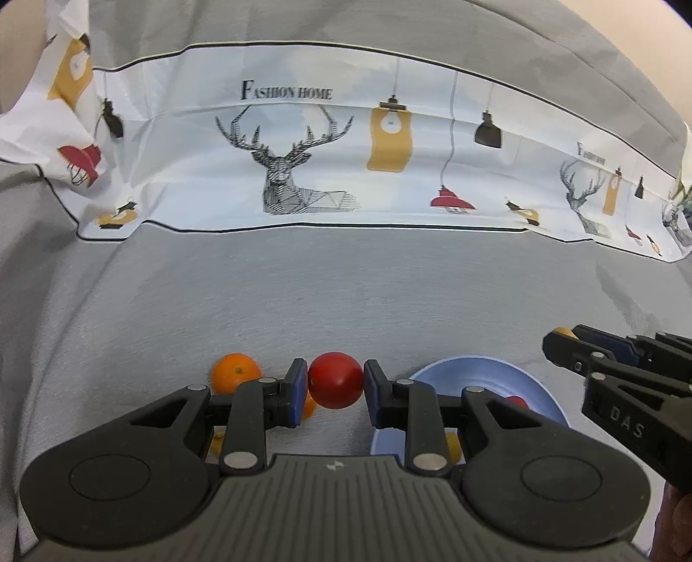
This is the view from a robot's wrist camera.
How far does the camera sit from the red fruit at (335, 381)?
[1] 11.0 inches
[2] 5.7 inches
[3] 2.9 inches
2
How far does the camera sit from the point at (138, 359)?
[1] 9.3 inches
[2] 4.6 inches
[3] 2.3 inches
1
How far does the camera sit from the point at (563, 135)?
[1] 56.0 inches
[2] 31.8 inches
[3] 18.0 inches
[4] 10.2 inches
3
